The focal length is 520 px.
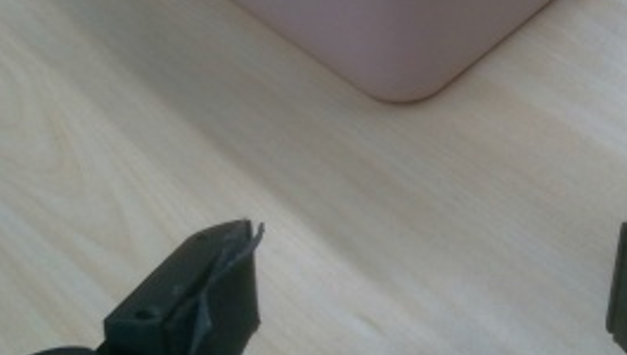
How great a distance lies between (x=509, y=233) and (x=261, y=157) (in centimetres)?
8.7

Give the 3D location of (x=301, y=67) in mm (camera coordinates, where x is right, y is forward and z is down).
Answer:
(-4, 205, -42)

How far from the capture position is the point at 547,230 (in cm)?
14.8

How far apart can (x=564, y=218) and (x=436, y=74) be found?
0.065 metres

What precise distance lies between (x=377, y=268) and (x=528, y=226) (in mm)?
48

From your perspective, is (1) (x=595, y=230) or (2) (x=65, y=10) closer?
(1) (x=595, y=230)

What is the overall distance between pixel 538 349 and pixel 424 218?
51 mm

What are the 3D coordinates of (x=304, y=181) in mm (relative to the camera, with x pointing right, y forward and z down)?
(-3, 174, 1)

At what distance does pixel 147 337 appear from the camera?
0.066 m

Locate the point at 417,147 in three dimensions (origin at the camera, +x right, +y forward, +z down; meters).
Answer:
(0.036, 0.174, -0.010)

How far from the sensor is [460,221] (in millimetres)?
155

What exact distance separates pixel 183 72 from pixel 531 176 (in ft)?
0.453

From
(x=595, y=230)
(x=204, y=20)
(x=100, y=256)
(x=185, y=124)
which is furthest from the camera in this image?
(x=204, y=20)

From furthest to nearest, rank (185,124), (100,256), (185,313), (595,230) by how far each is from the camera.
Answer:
(185,124), (100,256), (595,230), (185,313)

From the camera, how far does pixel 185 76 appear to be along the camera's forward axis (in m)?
0.212

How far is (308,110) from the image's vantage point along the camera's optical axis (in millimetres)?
192

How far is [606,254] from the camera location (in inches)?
5.52

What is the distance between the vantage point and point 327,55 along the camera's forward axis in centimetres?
19.6

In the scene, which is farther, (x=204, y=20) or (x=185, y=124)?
(x=204, y=20)

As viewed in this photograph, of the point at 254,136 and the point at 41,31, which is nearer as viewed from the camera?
the point at 254,136

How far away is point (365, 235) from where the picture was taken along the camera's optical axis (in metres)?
0.158

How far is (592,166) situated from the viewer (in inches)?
6.21

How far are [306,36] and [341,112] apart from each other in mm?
33
